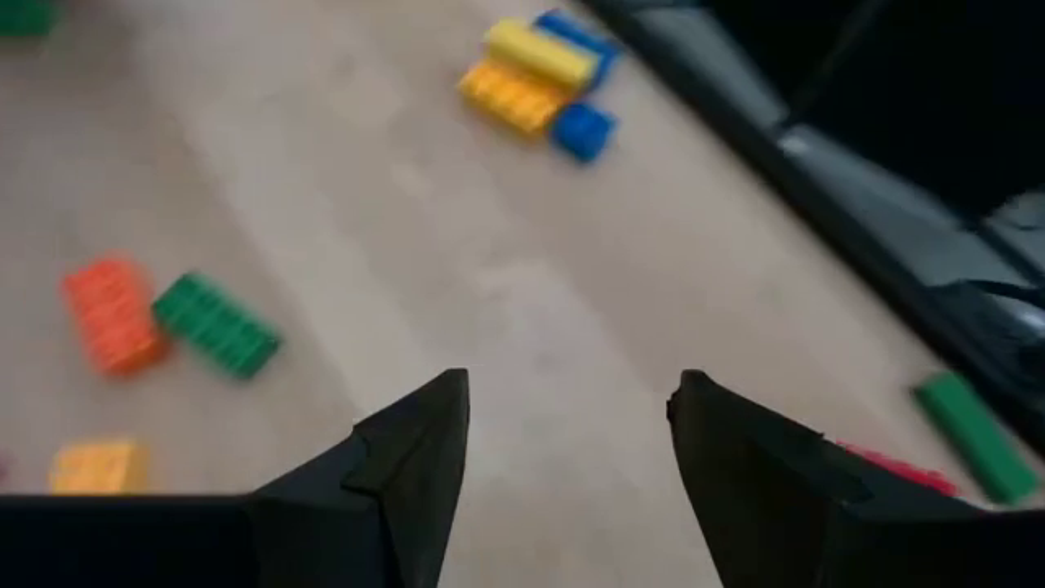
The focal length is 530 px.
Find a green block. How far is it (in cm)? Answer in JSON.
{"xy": [201, 316], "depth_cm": 28.6}
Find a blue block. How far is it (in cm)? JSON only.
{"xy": [582, 129], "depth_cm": 35.0}
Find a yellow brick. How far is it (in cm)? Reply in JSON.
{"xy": [520, 46], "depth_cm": 35.0}
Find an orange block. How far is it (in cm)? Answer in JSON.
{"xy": [106, 288], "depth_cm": 28.8}
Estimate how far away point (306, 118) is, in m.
0.36
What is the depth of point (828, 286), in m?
0.34
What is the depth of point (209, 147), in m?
0.35
